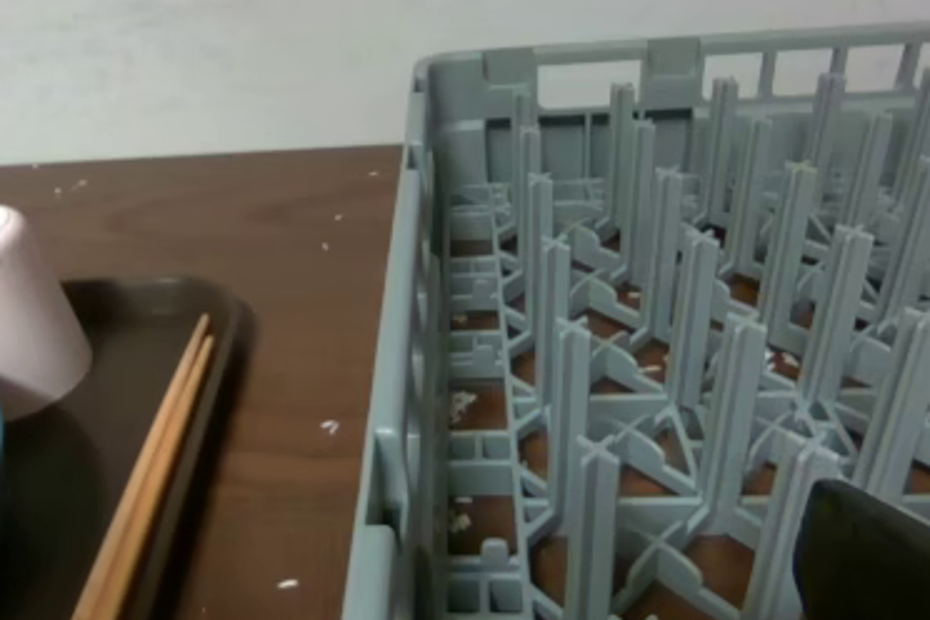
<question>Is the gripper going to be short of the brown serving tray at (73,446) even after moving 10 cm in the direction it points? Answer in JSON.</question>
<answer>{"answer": true}</answer>
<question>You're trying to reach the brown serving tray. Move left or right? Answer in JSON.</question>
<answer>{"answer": "left"}</answer>
